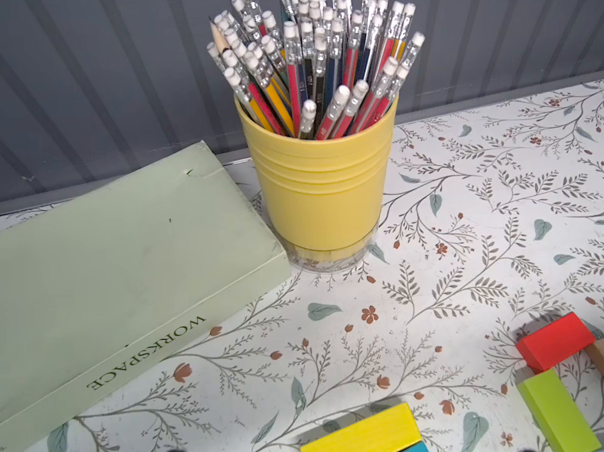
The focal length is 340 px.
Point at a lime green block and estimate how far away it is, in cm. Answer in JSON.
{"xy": [570, 437], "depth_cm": 26.0}
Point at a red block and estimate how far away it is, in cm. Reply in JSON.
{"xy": [564, 336], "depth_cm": 30.0}
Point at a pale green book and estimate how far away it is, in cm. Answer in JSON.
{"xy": [57, 307], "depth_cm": 28.0}
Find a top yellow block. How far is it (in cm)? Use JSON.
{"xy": [361, 444], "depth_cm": 25.7}
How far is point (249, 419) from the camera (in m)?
0.278
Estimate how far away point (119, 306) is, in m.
0.282
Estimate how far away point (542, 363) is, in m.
0.289
